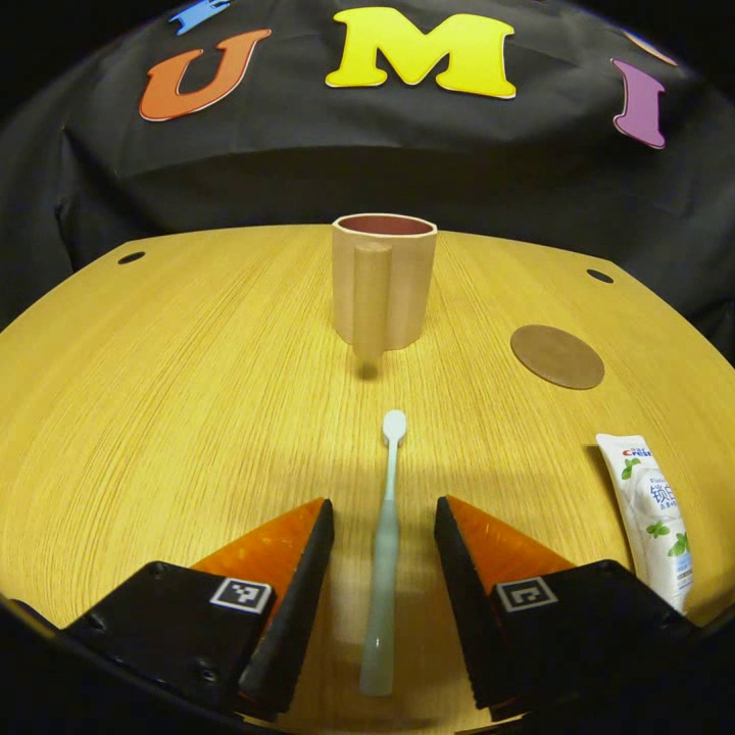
> Quick one: is the cup at column 385, row 272 under 10 cm wide? Yes or no?
Yes
> Which object lies further away from the lens, the round coaster at column 552, row 353 or the toothbrush at column 385, row 537?
The round coaster
> Compute the depth of the toothpaste tube at column 643, row 493 in camera coordinates.
12.8 cm
> What depth would a depth sensor at the camera report for the cup at column 385, row 272?
17.3 cm
